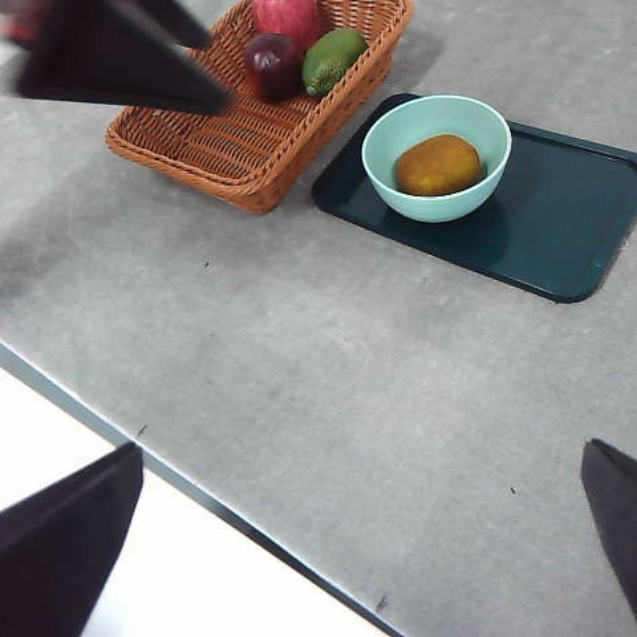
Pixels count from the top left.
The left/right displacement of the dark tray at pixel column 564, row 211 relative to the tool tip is 168 mm to the right.
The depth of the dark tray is 500 mm.
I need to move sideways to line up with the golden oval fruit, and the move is 62 mm to the right.
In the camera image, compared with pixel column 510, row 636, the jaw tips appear higher.
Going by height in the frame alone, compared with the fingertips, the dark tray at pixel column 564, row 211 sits higher.
